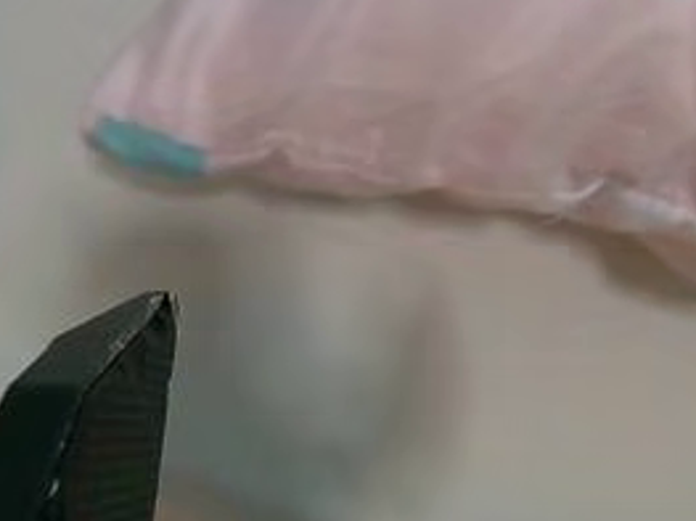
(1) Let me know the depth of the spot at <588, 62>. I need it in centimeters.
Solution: 19.6 cm
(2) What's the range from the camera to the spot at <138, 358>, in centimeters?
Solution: 10.1 cm
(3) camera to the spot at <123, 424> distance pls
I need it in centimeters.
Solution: 9.5 cm
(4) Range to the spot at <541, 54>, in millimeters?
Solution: 199 mm
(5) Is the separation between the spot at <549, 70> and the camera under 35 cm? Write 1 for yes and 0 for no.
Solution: 1
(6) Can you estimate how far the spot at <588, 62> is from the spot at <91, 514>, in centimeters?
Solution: 13.9 cm
